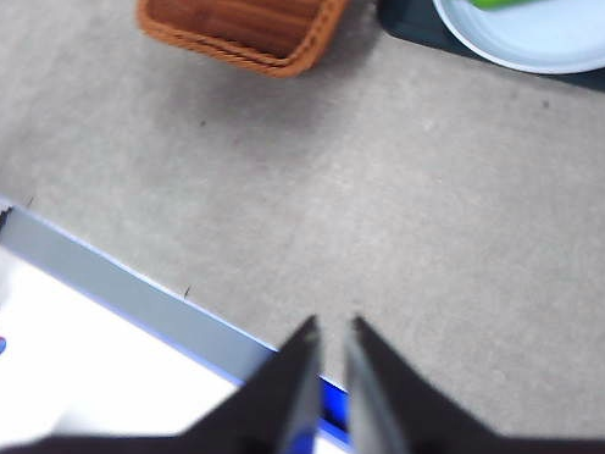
Prompt: How far back from the lens is pixel (343, 336), in cm? Answer in a sentence.
Response: The camera is separated from pixel (343, 336) by 42.1 centimeters.

Prompt: How far is pixel (479, 228) from pixel (238, 67), in cm? Answer in a sentence.
Response: The direct distance between pixel (479, 228) and pixel (238, 67) works out to 27.1 centimeters.

Prompt: Pick the farther one: pixel (90, 31) or pixel (479, 228). Answer in a sentence.
Response: Of pixel (90, 31) and pixel (479, 228), the more distant from the viewpoint is pixel (90, 31).

Prompt: So how far away from us is pixel (238, 67) in this picture, in cm? Answer in a sentence.
Response: The range from the camera to pixel (238, 67) is 51.8 centimeters.

Prompt: Give an estimate of the distance between pixel (343, 336) and pixel (577, 182). (Unit: cm) Answer in a sentence.
Response: In the real scene, pixel (343, 336) and pixel (577, 182) are separated by 20.3 centimeters, point to point.

Prompt: Tell me the distance from the viewpoint to pixel (426, 314). (Unit: cm) Answer in a sentence.
Response: The distance between the lens and pixel (426, 314) is 40.0 centimeters.

Prompt: How far from the camera would you say pixel (250, 420) is, in cm? Answer in a sentence.
Response: From the lens, pixel (250, 420) is about 8.3 centimeters away.

Prompt: What's the depth to pixel (577, 182), in cm? Answer in a sentence.
Response: Seen from the camera, pixel (577, 182) lies at a depth of 37.7 centimeters.

